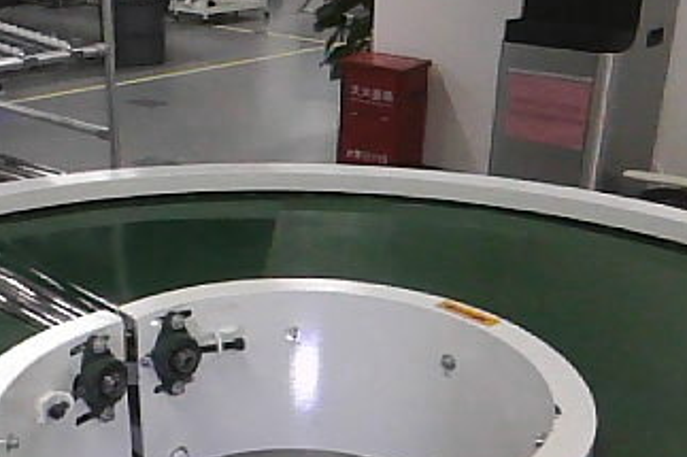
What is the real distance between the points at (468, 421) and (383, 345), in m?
0.141
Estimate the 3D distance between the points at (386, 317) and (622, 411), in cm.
30.3
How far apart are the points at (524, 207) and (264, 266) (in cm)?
47.6
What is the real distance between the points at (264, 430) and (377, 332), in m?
0.203
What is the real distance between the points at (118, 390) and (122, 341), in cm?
5.9
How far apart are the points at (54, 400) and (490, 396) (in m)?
0.489
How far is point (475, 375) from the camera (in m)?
1.210
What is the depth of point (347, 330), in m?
1.301
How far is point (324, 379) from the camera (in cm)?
134.4
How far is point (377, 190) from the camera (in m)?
1.764
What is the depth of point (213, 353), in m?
1.301
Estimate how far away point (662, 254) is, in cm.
157.3
